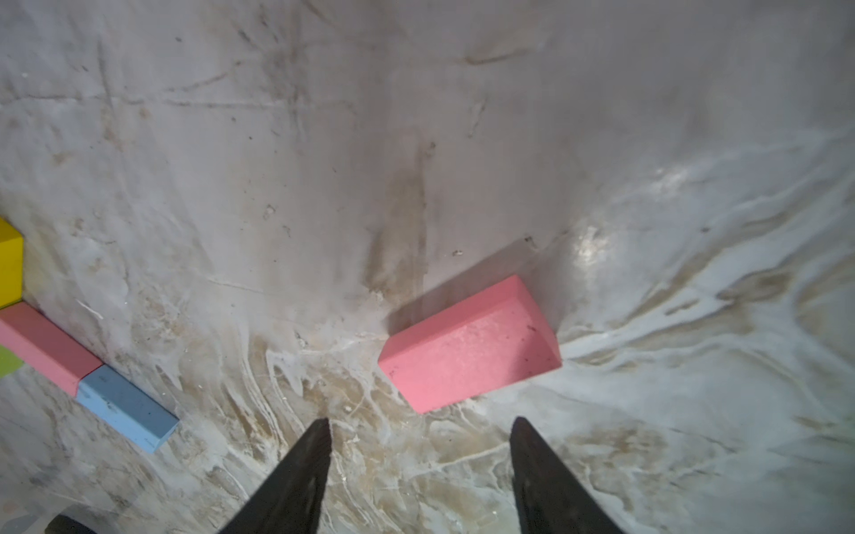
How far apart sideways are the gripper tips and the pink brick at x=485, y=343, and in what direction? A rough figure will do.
2 cm right
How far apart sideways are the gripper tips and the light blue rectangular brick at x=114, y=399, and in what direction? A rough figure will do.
20 cm left
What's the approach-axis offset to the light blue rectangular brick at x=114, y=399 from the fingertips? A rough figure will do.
7 cm
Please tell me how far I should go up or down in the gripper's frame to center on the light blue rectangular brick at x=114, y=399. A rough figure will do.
7 cm down
